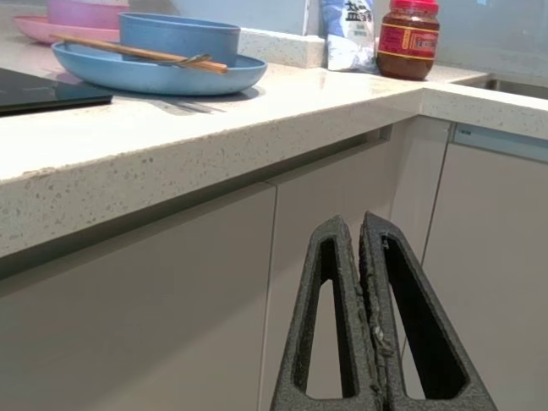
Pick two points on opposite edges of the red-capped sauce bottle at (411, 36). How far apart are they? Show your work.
Physical size ≈ 8.8 cm
Edge pixels: (381, 32), (437, 41)
Size in pixels = √((437 − 381)² + (41 − 32)²) = 57 px
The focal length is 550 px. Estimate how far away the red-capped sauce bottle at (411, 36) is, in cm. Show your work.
Depth = focal length × physical size / size in pixels = 550 × 8.8 / 57 = 84.9 cm
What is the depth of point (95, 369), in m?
0.404
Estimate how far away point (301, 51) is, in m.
0.833
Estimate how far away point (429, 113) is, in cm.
79.9
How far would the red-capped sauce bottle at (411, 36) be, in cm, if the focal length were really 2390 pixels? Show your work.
Depth = focal length × physical size / size in pixels = 2390 × 8.8 / 57 = 369.0 cm
